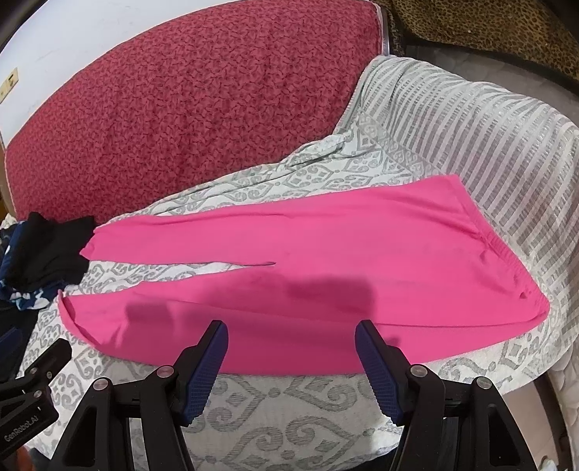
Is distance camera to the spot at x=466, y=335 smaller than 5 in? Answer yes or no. No.
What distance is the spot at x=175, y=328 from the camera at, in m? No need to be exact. 0.24 m.
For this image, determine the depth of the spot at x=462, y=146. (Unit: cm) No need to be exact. 31 cm.
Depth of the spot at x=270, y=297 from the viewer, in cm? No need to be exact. 26 cm.
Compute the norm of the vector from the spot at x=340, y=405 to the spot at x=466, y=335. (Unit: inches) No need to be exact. 5 in.
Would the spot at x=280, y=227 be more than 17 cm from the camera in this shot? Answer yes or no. Yes.
